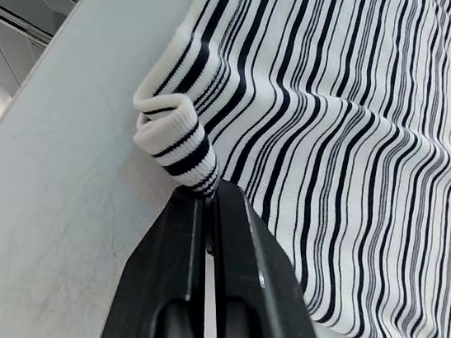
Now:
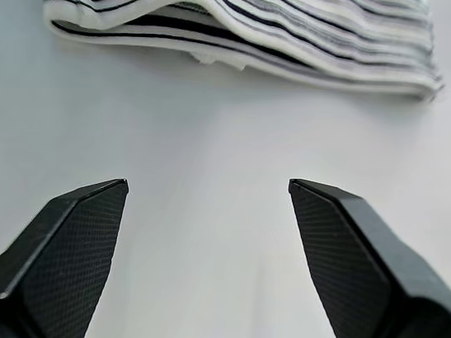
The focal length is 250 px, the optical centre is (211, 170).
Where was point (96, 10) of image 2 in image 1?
moved
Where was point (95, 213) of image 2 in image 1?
on the gripper
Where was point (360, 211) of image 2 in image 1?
on the gripper
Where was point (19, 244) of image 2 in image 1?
on the gripper
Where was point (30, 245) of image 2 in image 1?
on the gripper
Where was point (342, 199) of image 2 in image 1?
on the gripper
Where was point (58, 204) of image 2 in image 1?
on the gripper
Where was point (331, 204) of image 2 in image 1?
on the gripper
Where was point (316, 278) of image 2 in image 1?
on the gripper
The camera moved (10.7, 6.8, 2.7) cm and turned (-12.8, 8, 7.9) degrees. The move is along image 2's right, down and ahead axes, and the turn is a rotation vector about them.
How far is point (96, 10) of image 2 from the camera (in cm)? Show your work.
Same point in image 1: it moved, so can't triangulate
Depth by eye ≈ 12.0 cm
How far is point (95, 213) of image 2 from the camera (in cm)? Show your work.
Same point in image 1: it moves with the camera, so can't triangulate
Depth by eye ≈ 7.6 cm
